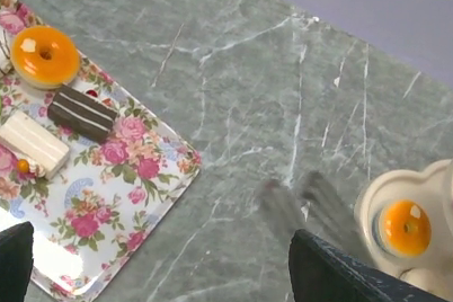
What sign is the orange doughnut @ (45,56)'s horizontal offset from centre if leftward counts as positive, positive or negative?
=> positive
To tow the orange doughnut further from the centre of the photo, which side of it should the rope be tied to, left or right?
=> left
